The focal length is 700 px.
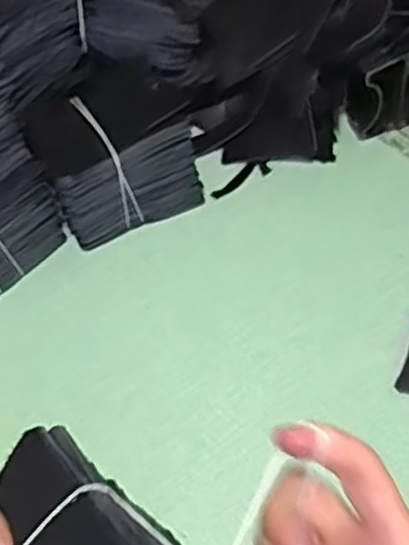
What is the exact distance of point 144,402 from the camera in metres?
0.560

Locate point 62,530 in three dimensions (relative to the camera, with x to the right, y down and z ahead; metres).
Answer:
(-0.047, 0.085, 0.220)

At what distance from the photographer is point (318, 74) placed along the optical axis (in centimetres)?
68.0

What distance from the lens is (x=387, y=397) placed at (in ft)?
1.772

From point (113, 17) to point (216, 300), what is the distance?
0.813 feet

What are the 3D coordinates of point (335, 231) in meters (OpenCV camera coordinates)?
(0.120, -0.034, 0.650)

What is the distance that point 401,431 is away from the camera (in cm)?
52.1

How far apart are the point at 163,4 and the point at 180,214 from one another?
0.168 metres

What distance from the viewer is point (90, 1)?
2.178 feet

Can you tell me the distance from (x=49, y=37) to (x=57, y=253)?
0.178 m

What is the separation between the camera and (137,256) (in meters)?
0.653

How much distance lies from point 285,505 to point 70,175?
38.8 centimetres

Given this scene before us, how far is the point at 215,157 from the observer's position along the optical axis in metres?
0.720

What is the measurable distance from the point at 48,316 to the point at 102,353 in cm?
6.4

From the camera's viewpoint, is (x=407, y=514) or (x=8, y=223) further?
(x=8, y=223)

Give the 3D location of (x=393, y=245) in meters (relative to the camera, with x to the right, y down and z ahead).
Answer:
(0.168, -0.021, 0.630)

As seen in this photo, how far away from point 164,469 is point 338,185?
32.6 centimetres

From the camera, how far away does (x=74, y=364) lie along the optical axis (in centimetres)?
59.5

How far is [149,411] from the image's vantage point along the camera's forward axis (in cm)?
55.4
